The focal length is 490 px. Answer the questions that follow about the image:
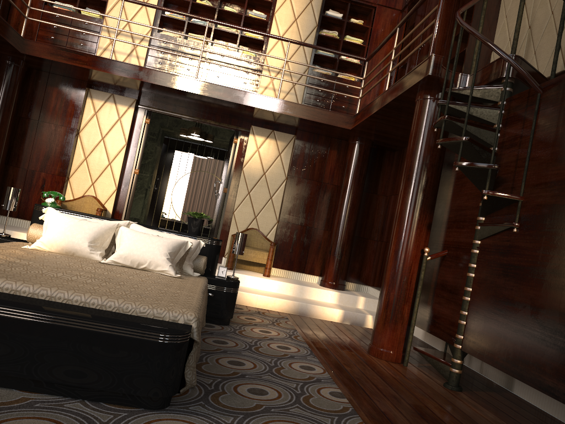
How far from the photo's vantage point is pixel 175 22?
6613 millimetres

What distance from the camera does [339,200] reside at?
6176 millimetres

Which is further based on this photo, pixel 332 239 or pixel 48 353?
pixel 332 239

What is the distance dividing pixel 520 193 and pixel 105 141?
493cm

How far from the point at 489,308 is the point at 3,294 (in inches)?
108

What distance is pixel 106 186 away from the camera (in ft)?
20.3

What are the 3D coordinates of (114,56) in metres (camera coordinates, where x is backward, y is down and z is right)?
(-6.22, -1.97, -2.14)

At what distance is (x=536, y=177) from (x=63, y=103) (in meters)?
5.36

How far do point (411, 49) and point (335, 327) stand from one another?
357 cm

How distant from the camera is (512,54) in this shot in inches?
135

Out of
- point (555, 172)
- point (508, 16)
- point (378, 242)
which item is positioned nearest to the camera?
point (555, 172)

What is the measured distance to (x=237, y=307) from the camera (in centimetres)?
499

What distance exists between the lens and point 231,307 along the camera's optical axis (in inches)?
155

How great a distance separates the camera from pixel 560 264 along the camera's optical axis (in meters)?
2.58

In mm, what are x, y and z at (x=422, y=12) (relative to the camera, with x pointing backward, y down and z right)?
(-6028, -2457, 1723)

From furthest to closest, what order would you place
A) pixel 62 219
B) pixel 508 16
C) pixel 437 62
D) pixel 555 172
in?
1. pixel 508 16
2. pixel 437 62
3. pixel 62 219
4. pixel 555 172

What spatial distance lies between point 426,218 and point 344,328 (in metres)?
1.65

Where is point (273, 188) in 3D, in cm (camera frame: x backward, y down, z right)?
(-645, -31, -11)

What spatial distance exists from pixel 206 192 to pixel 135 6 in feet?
10.1

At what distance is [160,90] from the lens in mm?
5792

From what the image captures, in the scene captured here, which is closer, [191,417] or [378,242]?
[191,417]

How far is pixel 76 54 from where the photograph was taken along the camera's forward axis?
17.9 feet
